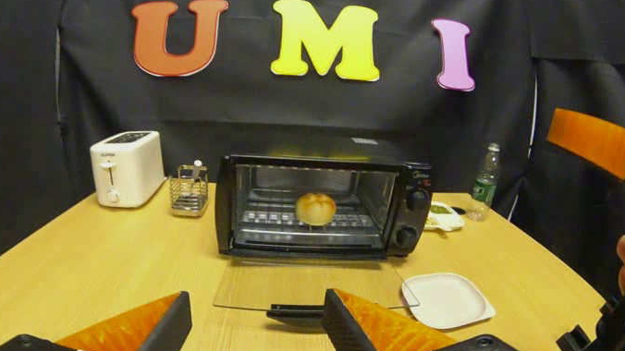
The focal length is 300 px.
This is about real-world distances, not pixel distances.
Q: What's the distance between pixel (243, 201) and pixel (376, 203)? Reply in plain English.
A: About 22.6 cm, straight-line.
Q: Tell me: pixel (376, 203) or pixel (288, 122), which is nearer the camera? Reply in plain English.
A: Closer: pixel (376, 203)
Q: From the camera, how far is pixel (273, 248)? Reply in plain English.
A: That's 43.8 cm.
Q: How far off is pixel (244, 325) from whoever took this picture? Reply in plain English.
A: Estimated at 30.1 cm.
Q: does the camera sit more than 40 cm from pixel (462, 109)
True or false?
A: true
